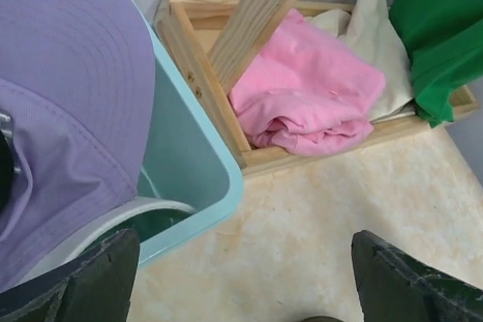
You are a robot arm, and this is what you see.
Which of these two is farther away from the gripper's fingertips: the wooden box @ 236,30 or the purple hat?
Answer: wooden box
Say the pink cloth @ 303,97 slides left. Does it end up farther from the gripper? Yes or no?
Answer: No.
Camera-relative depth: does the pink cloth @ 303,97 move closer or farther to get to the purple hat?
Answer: closer
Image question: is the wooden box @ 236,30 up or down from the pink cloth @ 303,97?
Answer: up
